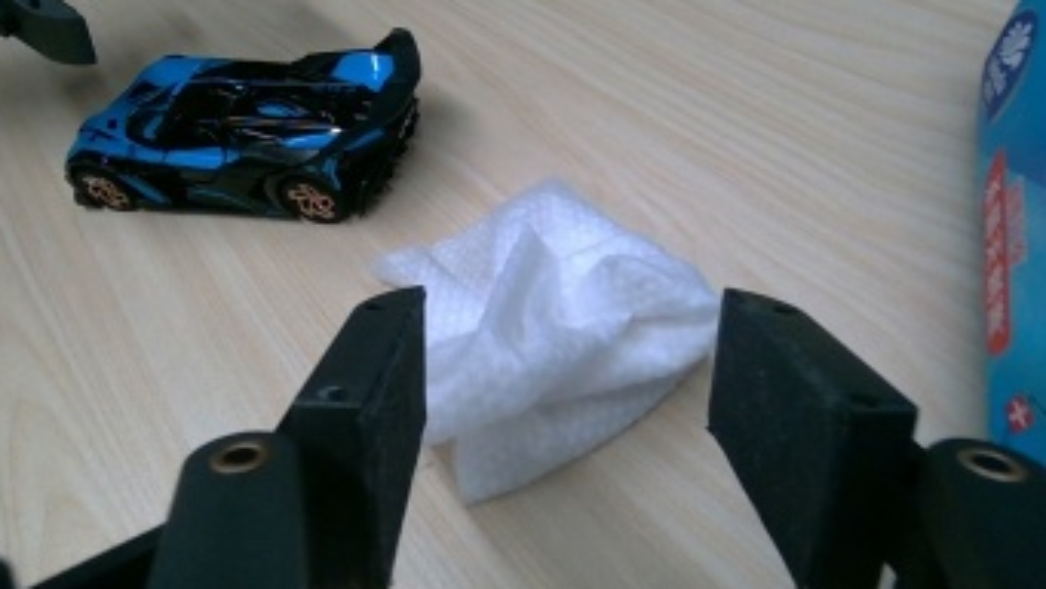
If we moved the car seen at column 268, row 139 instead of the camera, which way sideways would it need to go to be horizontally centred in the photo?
Right

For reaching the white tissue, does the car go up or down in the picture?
Down

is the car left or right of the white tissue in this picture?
Left

